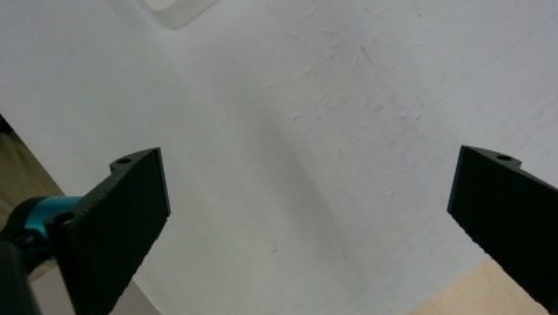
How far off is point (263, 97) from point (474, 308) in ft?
0.745

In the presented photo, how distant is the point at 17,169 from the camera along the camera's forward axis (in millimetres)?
333

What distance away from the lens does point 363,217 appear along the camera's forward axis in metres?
0.219

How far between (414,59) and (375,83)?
33 mm

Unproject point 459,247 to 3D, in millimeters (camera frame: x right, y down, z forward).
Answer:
(136, 68, 223)

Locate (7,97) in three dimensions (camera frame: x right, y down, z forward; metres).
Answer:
(-0.191, -0.042, 0.207)

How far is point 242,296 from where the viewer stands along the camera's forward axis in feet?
0.719

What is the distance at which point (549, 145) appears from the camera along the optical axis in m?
0.221

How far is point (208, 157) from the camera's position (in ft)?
0.699

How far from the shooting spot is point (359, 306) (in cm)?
22.3

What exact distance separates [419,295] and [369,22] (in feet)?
0.676

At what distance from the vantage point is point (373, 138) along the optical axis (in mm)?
216

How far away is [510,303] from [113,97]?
334 mm

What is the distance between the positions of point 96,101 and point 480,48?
0.280m

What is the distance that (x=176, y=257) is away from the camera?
216 millimetres

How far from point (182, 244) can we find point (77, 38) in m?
0.164

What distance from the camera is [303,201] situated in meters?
0.217

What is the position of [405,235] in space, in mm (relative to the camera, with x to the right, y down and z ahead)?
(95, 58, 221)
